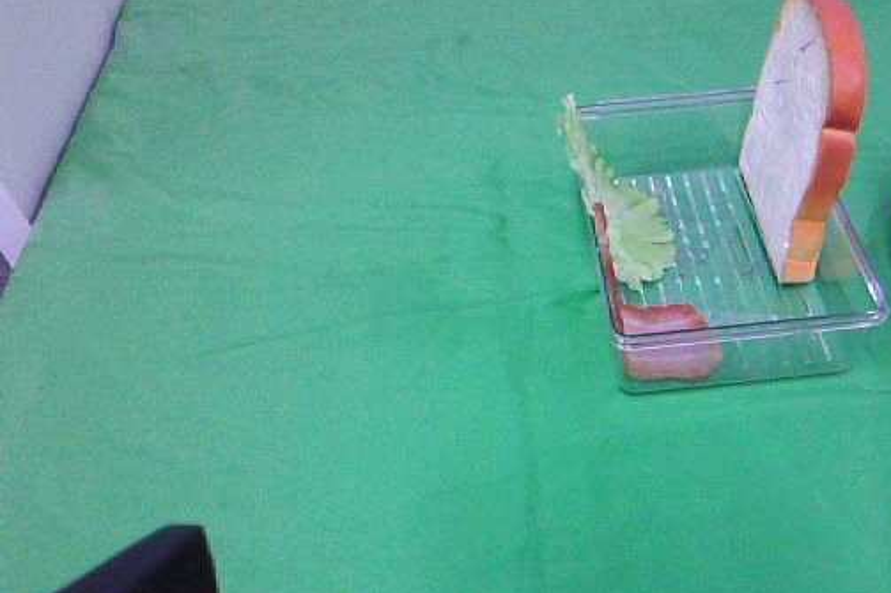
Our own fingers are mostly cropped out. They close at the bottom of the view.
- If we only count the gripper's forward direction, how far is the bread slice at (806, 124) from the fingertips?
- About 34.2 cm.
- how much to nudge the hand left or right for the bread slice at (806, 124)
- Right: 12.5 cm.
